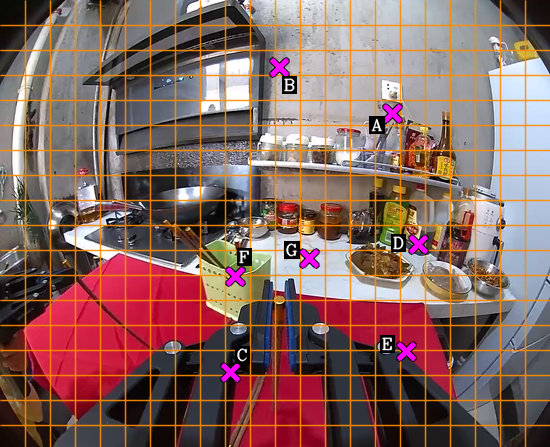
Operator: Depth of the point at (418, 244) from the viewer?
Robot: The depth is 68.4 centimeters.
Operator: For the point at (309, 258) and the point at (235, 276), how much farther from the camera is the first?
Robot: It's 31.2 centimeters deeper.
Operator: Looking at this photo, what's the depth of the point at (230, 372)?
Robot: I'd estimate 5.3 centimeters.
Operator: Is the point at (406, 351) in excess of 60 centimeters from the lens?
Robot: No
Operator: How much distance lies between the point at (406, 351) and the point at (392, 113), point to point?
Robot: It comes to 79.6 centimeters.
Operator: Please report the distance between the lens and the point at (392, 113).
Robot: About 63.5 centimeters from the camera.
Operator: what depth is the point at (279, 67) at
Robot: Estimated at 66.0 centimeters.
